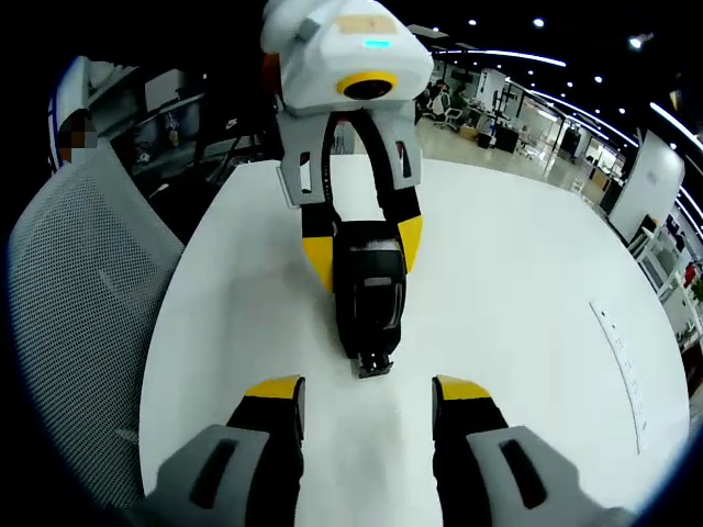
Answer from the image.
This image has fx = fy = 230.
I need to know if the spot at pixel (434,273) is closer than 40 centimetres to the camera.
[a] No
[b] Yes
b

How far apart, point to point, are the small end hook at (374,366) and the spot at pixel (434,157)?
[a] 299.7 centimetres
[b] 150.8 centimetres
a

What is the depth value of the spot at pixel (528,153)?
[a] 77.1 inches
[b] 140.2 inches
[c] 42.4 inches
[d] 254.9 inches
b

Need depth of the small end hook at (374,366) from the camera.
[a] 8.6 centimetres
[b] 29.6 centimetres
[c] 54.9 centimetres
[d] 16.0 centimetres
d

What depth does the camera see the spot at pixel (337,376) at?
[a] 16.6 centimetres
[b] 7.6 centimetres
a

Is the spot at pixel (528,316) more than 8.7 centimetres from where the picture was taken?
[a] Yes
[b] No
a

